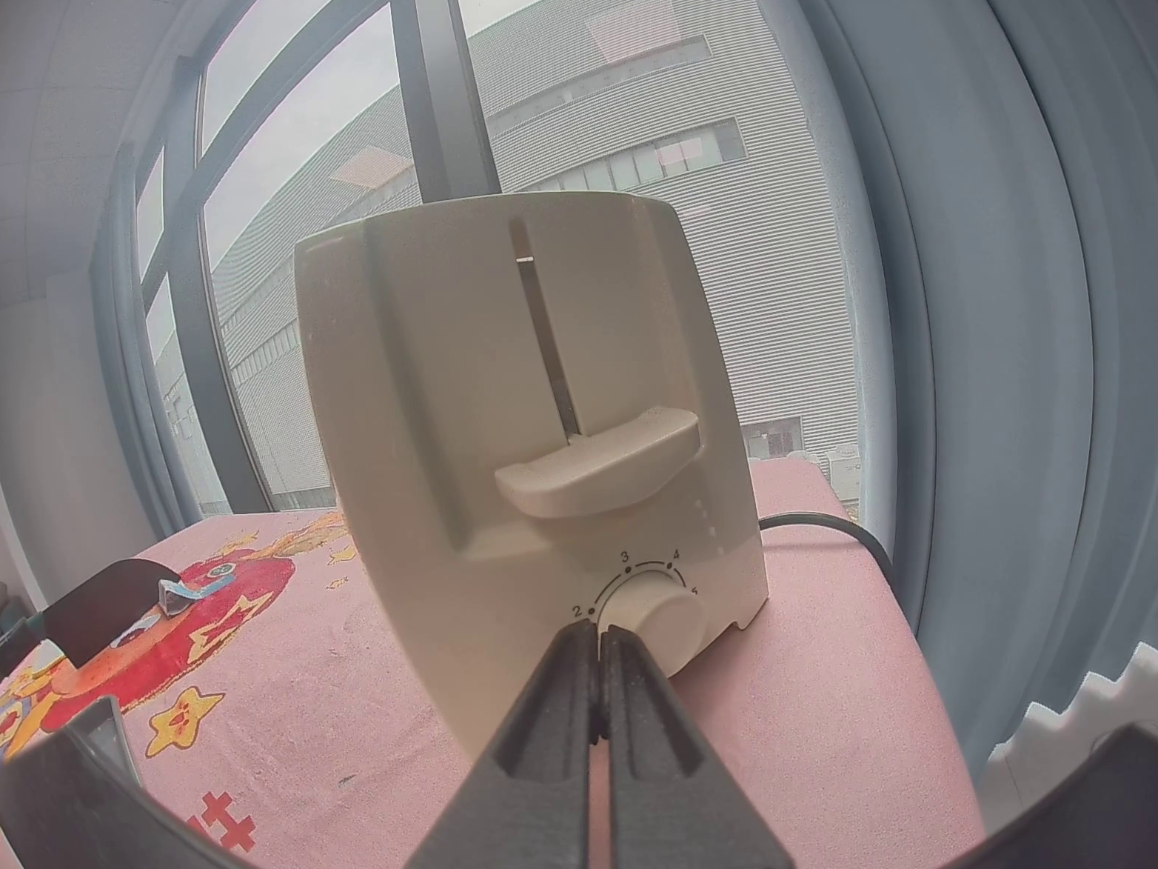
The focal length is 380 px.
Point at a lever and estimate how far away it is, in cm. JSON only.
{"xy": [601, 458], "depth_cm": 8.2}
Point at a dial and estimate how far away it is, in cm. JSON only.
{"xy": [647, 605], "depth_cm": 9.2}
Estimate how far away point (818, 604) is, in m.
0.13
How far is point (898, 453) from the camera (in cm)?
38.0
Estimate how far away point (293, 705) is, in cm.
12.5
